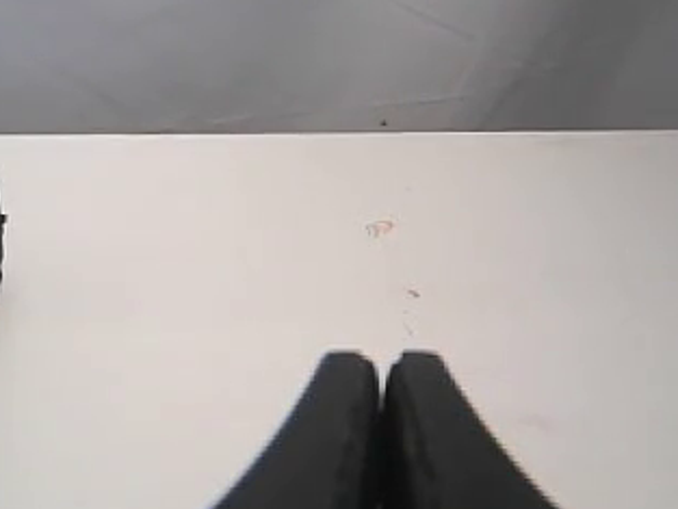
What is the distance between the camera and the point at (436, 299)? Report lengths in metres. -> 0.530 m
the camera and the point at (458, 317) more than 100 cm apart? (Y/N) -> N
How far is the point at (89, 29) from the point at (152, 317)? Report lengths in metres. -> 0.510 m
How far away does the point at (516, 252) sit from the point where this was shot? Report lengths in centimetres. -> 56.9 cm
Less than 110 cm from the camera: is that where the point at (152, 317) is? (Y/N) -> Y
